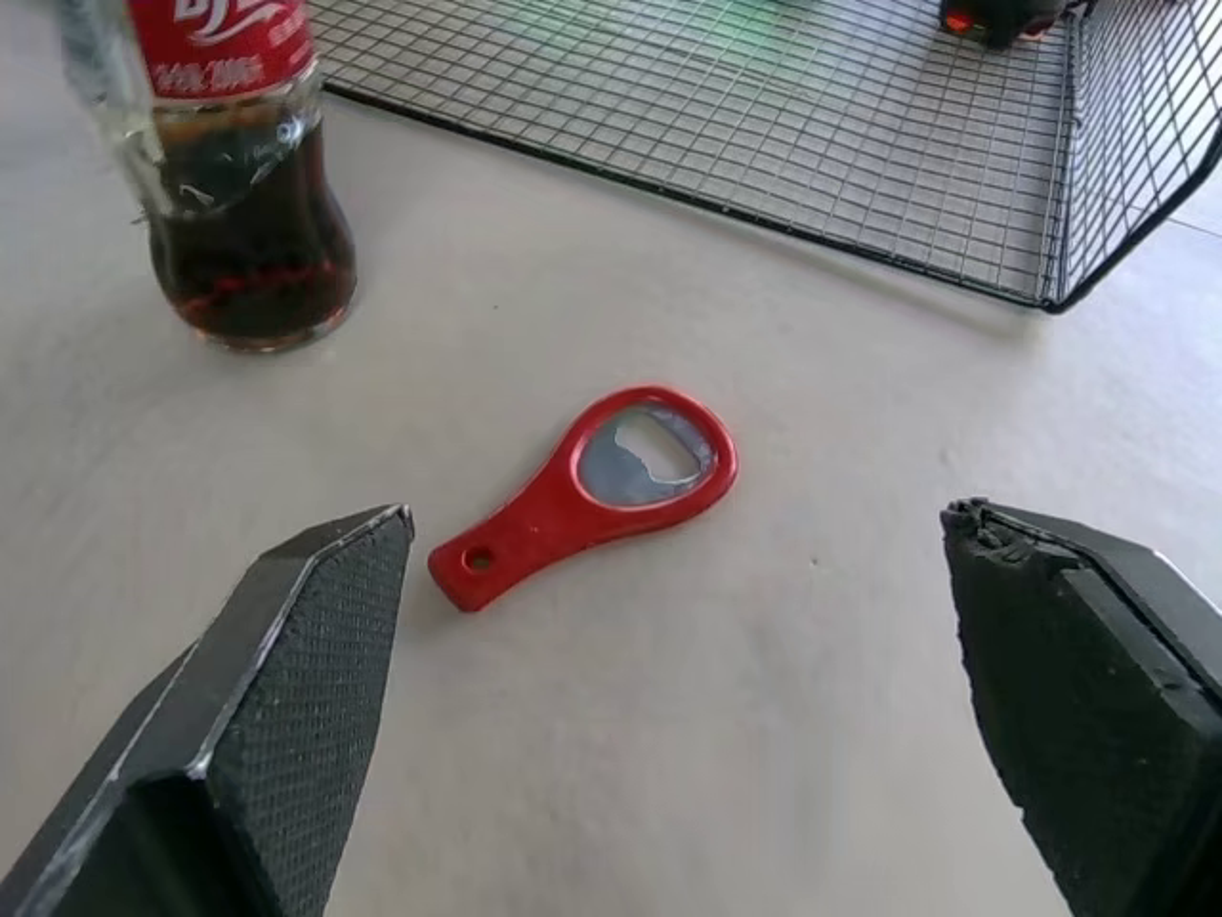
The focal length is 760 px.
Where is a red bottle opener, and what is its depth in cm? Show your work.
Position in the image: (596, 495)
Endpoints: (429, 566), (718, 422)
Apparent size = sqrt((718 - 429)**2 + (566 - 422)**2) = 323 px
Actual size ~ 8.6 cm
Depth = focal length * actual size / apparent size = 760 * 8.6 / 323 = 20.2 cm
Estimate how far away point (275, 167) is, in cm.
18.7
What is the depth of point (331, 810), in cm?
7.2
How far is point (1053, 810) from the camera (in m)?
0.07
